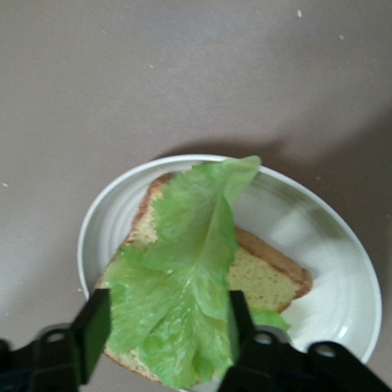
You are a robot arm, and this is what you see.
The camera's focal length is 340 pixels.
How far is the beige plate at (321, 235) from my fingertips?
Roughly 9.6 cm.
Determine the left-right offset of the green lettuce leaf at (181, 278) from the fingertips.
0.4 cm right, roughly.
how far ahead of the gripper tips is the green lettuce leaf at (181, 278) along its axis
Around 3.3 cm forward.
